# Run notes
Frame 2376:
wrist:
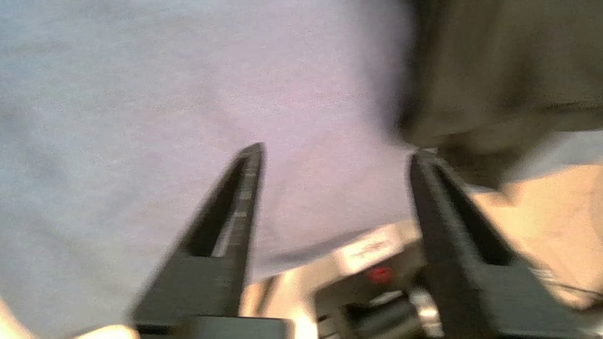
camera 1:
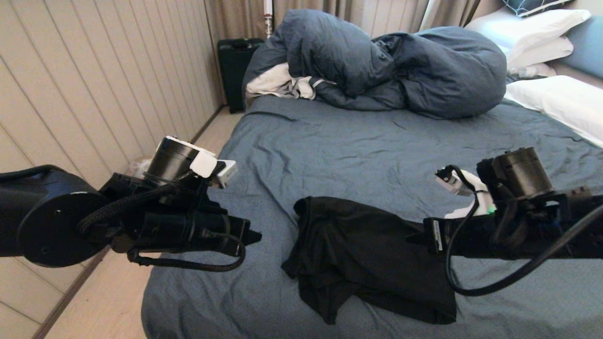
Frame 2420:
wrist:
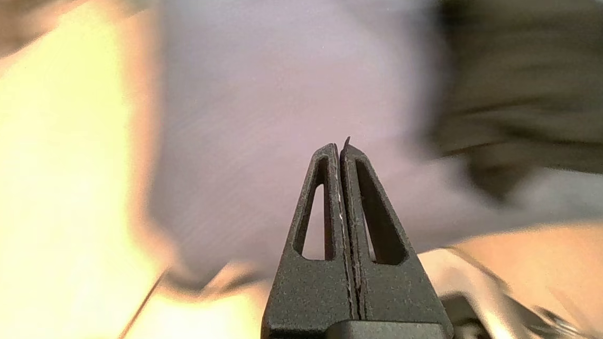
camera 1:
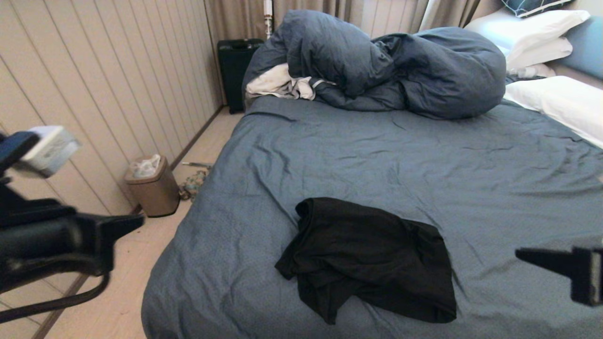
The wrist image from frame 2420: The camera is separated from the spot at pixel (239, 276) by 389 millimeters.
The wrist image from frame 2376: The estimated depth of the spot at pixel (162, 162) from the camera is 226 millimeters.
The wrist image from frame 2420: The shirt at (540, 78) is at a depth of 381 millimeters.
